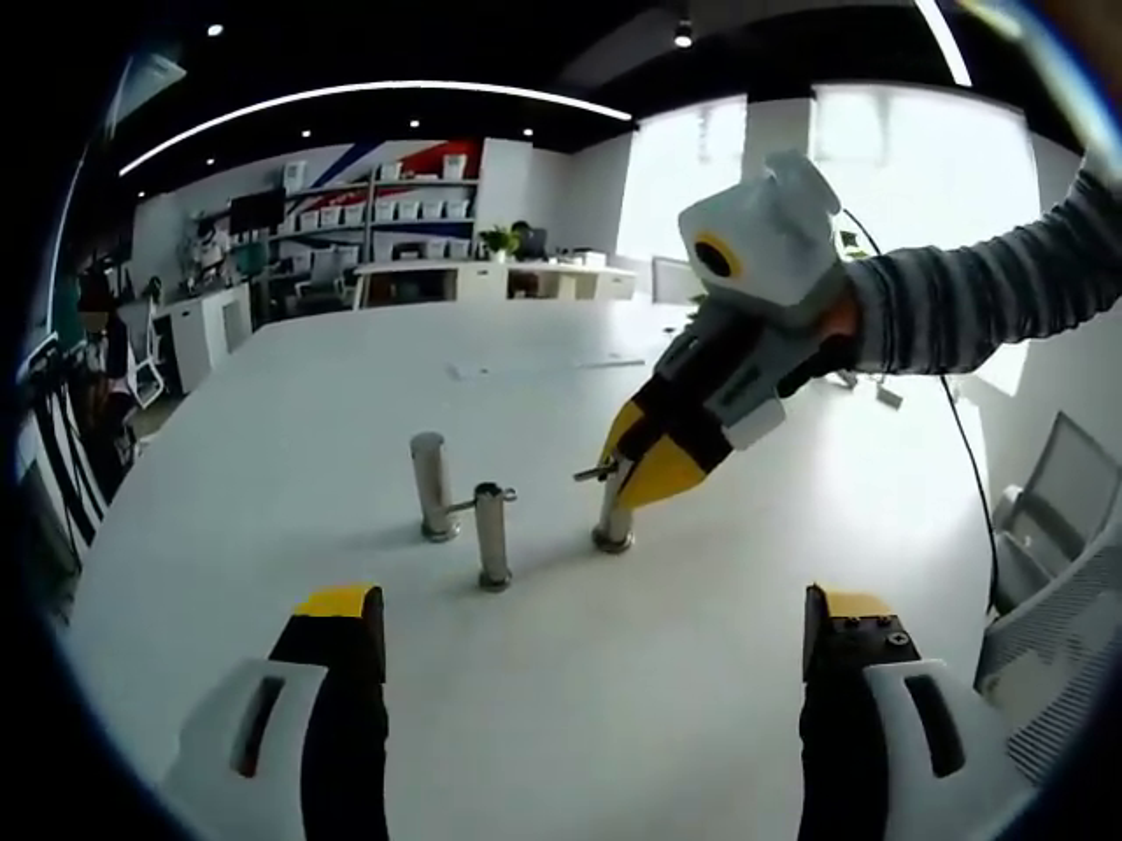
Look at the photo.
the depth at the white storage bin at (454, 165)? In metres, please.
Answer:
3.735 m.
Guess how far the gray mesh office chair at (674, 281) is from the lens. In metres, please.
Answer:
1.611 m.
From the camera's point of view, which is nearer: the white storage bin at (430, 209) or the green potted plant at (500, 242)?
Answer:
The green potted plant.
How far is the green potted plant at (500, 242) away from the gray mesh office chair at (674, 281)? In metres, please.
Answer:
1.944 m.
